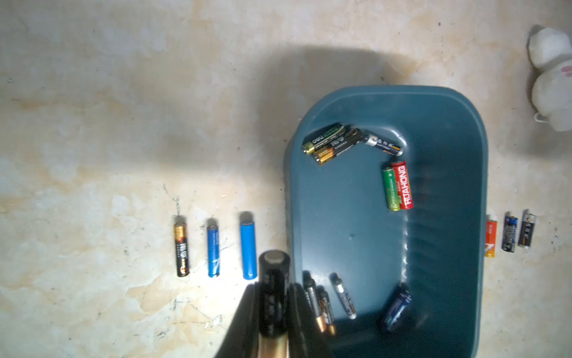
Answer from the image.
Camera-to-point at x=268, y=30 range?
178 millimeters.
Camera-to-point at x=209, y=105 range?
173 millimeters.
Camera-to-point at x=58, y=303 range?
162 millimeters.
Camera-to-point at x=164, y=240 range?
175 millimeters.
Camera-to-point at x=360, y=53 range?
199 millimeters.
